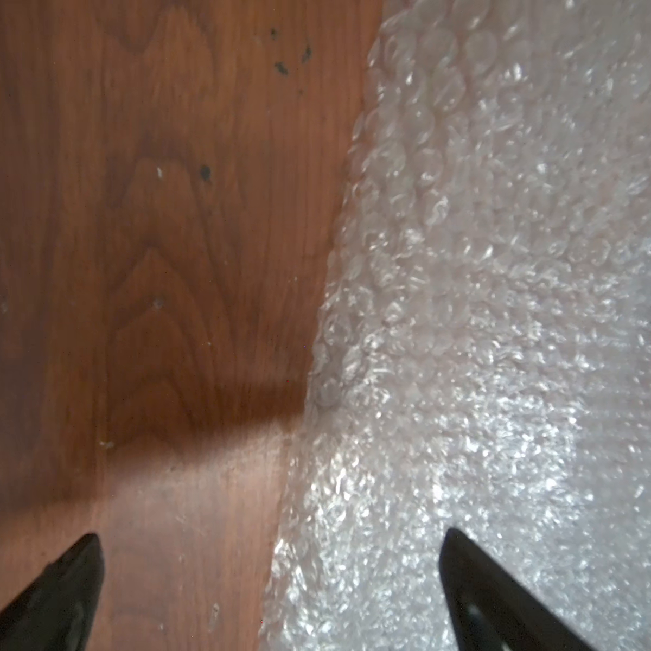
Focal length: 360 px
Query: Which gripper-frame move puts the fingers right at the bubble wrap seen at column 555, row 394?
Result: right 10.9 centimeters, up 0.3 centimeters, forward 5.4 centimeters
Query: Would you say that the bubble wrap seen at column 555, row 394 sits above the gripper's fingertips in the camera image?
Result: yes
